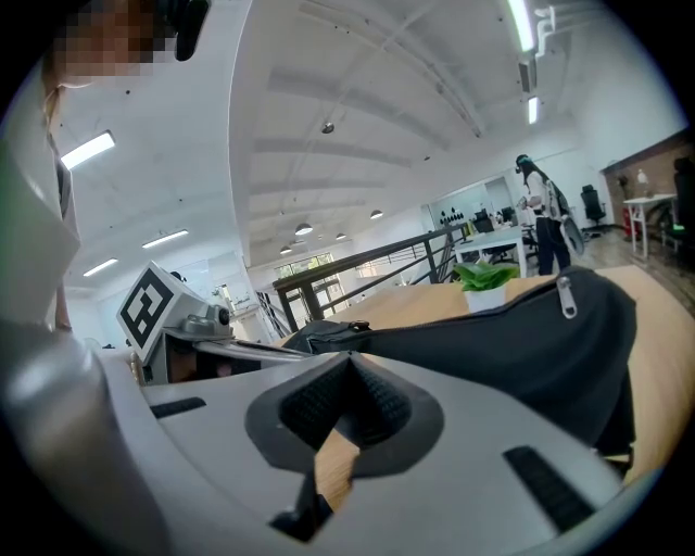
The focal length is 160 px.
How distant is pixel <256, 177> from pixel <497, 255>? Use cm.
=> 544.6cm
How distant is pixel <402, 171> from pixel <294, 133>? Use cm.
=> 420.2cm
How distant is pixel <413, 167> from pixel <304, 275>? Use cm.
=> 636.9cm
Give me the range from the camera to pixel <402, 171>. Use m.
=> 5.279m
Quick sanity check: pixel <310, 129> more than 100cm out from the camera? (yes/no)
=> yes
